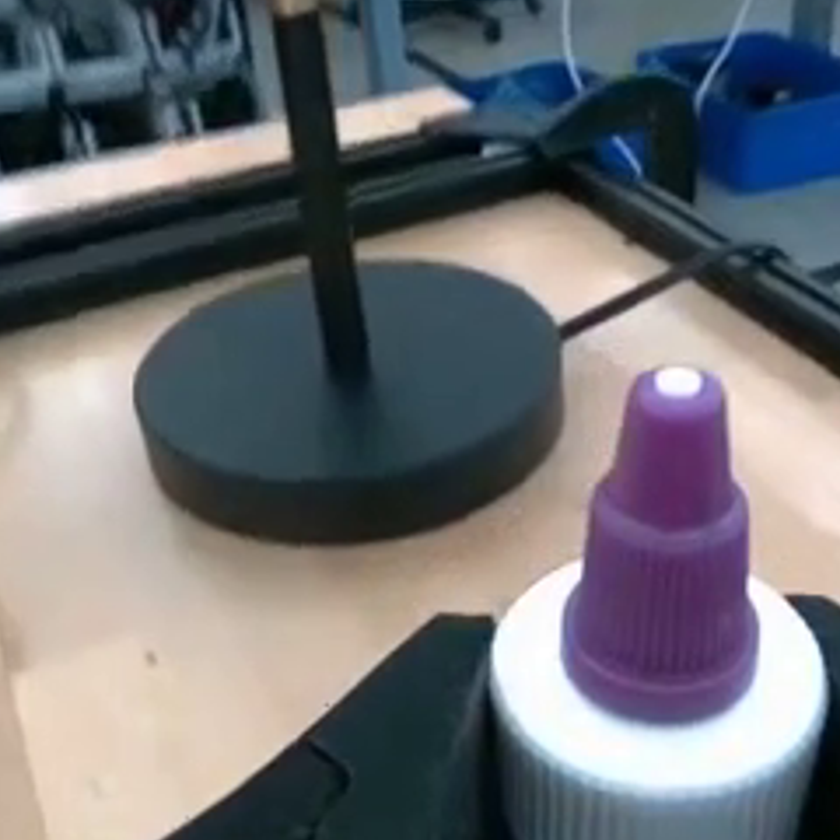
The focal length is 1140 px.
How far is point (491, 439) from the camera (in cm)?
36.2
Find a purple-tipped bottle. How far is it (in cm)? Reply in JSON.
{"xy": [656, 635], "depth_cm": 7.8}
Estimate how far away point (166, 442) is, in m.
0.365
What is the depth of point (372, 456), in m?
0.354
